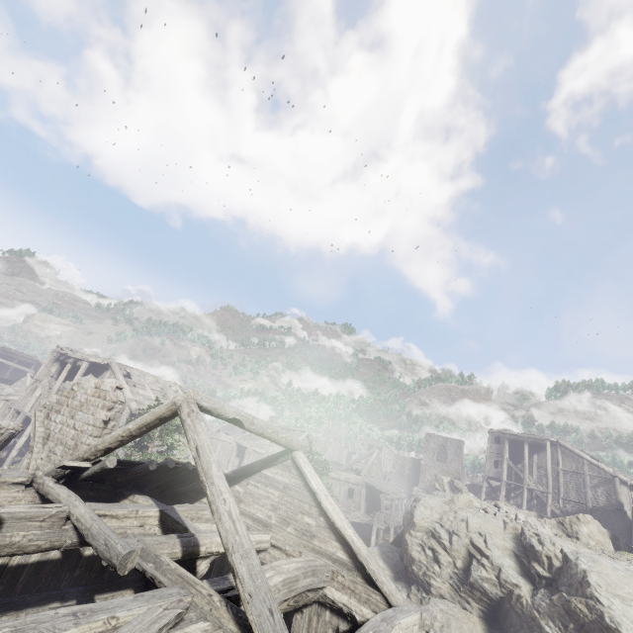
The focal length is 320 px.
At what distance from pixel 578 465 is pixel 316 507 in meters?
38.8

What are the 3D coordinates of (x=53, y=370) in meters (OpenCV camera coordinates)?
(-23.52, 4.83, 28.34)

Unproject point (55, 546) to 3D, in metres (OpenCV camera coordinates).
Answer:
(-5.71, 5.03, 6.93)

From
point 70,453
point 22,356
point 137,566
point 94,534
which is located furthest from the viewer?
point 22,356

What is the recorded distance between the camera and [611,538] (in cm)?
1755

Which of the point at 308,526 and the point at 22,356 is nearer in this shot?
the point at 308,526

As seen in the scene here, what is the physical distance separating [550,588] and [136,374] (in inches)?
1247

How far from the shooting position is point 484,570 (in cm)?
1385

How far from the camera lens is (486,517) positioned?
16203 mm

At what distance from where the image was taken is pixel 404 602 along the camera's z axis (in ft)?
24.3

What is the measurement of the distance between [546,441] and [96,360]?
153ft

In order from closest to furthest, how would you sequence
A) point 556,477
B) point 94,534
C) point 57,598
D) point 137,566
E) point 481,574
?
point 137,566, point 94,534, point 57,598, point 481,574, point 556,477

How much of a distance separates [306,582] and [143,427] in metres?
5.37

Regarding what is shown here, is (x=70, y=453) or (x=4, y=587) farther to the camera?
(x=70, y=453)

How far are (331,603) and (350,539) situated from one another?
4.83 feet

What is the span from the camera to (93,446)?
8.29 meters

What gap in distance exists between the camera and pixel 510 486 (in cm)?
3809

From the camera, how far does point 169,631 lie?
442cm

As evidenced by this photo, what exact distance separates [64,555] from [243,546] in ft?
26.3

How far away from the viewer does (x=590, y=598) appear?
35.0ft

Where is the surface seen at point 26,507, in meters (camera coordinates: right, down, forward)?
(-6.10, 4.02, 6.65)

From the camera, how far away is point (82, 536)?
22.6ft
